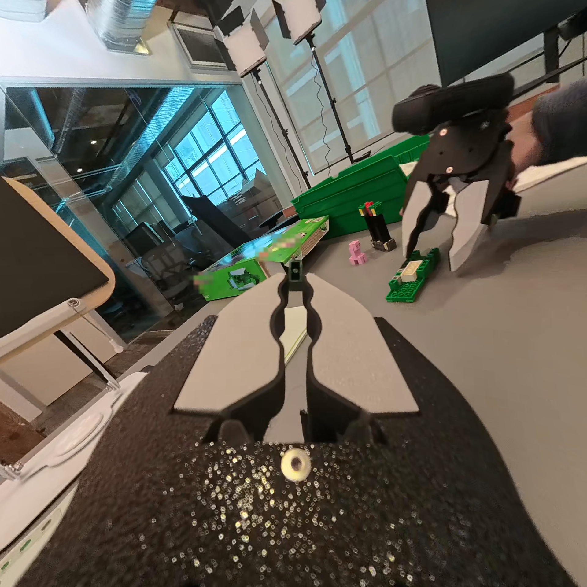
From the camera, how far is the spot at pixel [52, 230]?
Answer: 0.367 m
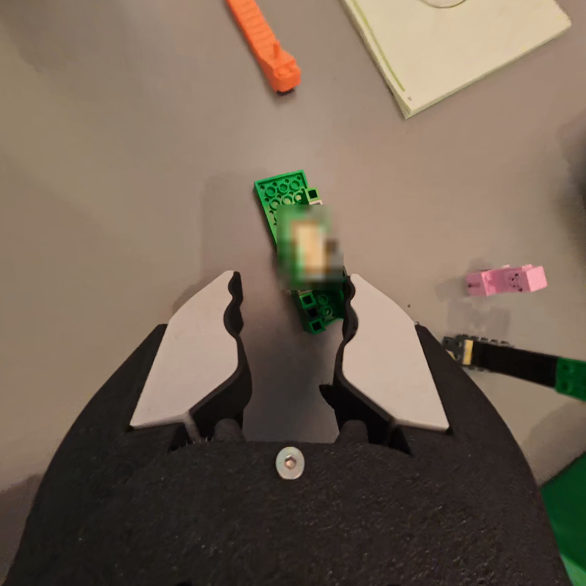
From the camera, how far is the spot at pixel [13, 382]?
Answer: 0.126 m
